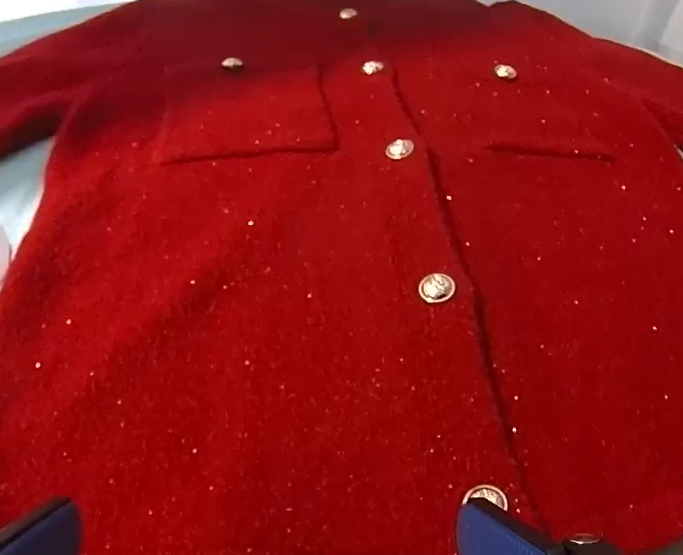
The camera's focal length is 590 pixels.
Input: Tell me if the red knitted cardigan seen at (x=265, y=282) is nearer to the camera than 50 centimetres.
Output: yes
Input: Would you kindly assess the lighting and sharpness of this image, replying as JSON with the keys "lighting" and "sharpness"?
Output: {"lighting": "uneven, with a darker area near the top", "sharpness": "slightly soft"}
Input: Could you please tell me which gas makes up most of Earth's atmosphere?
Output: Nitrogen
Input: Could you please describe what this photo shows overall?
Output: A red knitted garment with small sparkles is spread out on a pale surface, filling most of the view. It has shiny metal buttons down the front and at the chest pockets. Dark blue gripper tips appear at the bottom edge.
Input: Camera-to-spot at pixel (x=98, y=410) range? No need to be exact. Answer in a sentence.
Output: In this image, the depth of the spot at pixel (x=98, y=410) is roughly 24 centimetres.
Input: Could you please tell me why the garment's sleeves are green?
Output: They aren't green; they're red.
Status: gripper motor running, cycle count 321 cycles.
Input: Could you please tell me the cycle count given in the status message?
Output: 321 cycles
